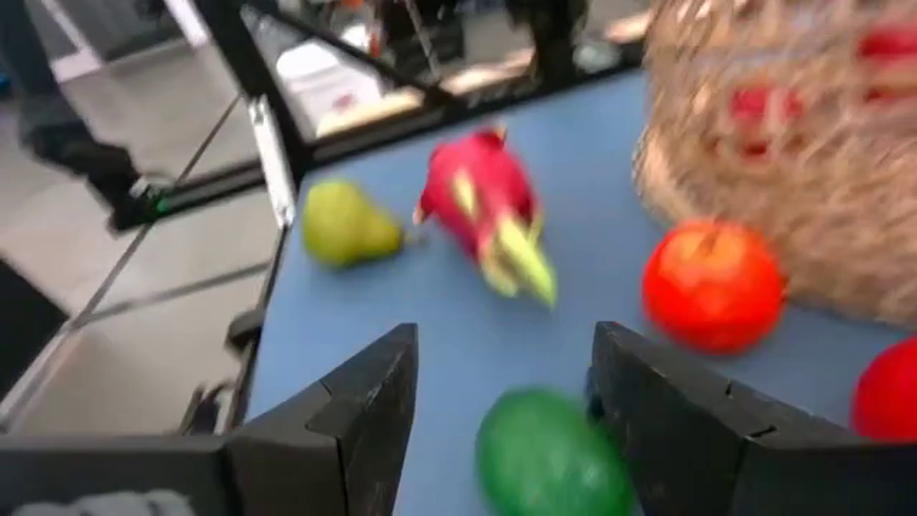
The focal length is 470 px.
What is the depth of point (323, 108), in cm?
217.2
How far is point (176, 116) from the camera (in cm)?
390.2
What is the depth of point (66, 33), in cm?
463.2
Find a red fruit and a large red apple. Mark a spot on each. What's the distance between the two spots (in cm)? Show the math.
Red fruit: at (886, 387), depth ≈ 19.4 cm
Large red apple: at (711, 277), depth ≈ 24.9 cm
Offset across the image ≈ 6.3 cm
Depth offset = 24.9 − 19.4 = 5.5 cm
Straight-line distance = √(offset across the image² + depth offset²) = √(6.3² + 5.5²) = 8.4 cm
